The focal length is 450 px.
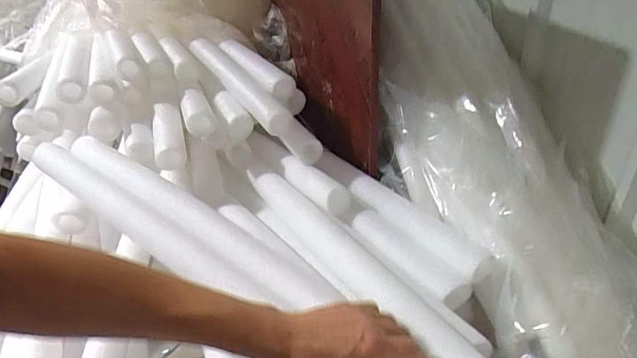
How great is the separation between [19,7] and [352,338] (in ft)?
6.444

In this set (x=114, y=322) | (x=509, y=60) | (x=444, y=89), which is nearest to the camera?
(x=114, y=322)

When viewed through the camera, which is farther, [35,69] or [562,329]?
[35,69]

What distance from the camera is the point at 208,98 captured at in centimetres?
77.2

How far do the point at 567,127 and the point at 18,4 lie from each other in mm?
1947

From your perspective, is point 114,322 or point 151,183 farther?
point 151,183

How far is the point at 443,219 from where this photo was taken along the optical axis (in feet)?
1.986

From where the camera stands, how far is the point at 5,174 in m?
2.306

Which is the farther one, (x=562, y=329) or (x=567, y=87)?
(x=567, y=87)

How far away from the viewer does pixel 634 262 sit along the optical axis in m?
0.643

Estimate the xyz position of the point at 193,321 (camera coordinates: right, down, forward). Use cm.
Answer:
(-9.8, 11.1, 35.2)

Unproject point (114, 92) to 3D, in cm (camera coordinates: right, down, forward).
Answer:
(-33.2, -14.1, 73.1)

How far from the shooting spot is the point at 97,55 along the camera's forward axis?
910mm

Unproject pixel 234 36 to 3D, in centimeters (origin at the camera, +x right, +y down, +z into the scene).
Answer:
(-16.2, -27.7, 87.6)

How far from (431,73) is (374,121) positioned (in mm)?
114

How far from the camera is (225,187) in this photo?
0.776 m

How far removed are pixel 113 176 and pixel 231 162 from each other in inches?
7.66

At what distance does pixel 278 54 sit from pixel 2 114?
1441 millimetres

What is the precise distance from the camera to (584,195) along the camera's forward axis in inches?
27.27

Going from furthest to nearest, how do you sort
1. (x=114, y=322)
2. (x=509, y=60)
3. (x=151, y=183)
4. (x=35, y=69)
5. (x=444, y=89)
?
(x=35, y=69), (x=509, y=60), (x=444, y=89), (x=151, y=183), (x=114, y=322)

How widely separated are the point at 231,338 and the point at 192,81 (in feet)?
1.772

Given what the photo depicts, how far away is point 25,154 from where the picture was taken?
2.620ft

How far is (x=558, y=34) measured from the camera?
0.699 meters
